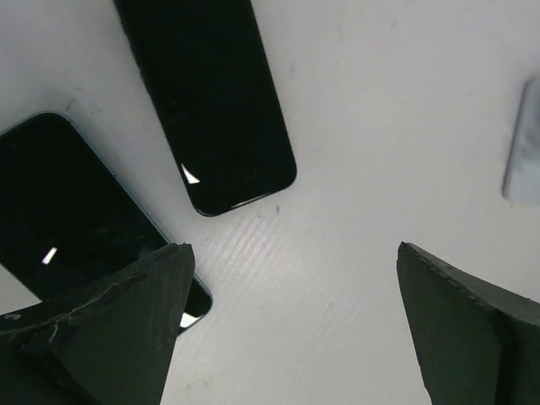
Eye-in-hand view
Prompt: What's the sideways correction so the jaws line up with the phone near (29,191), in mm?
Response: Left 133 mm.

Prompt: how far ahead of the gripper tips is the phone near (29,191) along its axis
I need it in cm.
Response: 4.0 cm.

